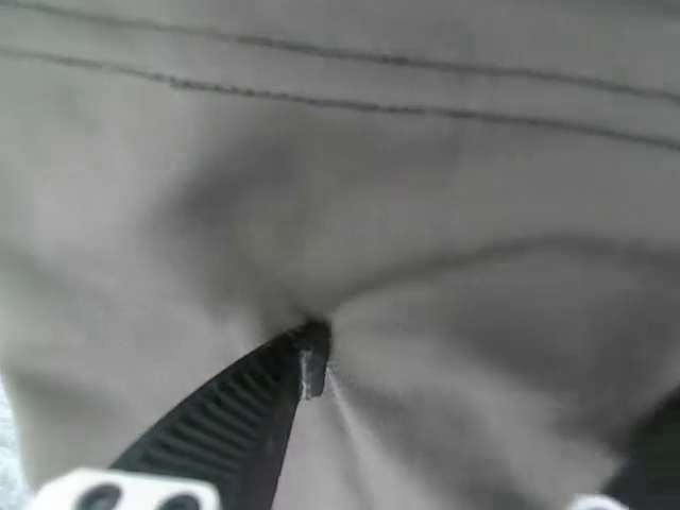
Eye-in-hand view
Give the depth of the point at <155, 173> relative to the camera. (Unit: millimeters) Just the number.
104
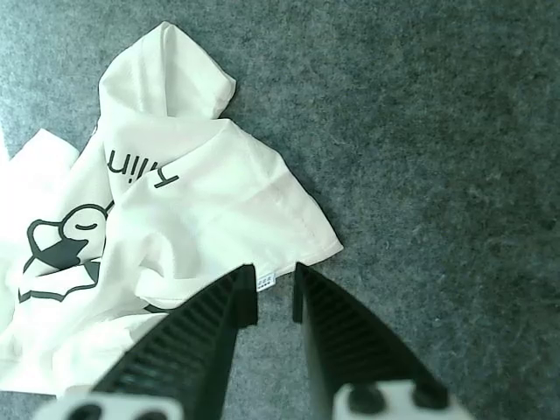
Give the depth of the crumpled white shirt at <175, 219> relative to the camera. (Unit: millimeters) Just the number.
205
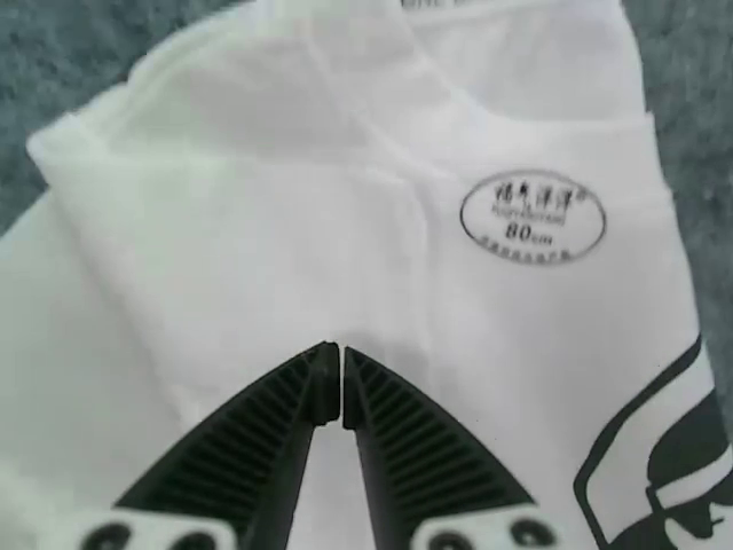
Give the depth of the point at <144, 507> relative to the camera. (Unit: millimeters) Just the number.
79
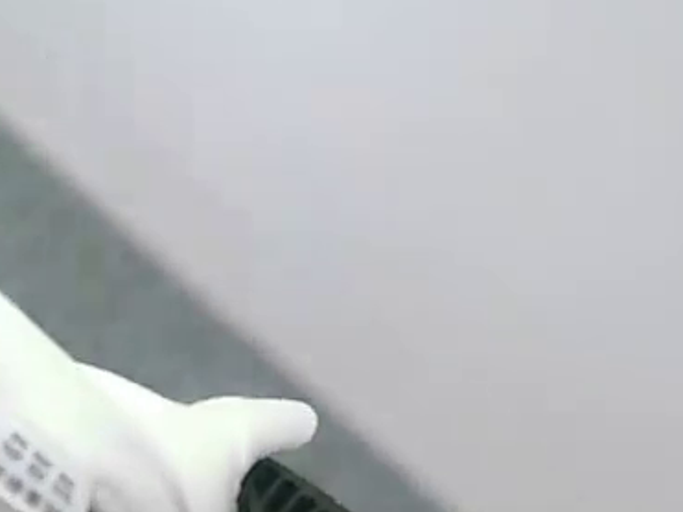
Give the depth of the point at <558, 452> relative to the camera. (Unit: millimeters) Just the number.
608
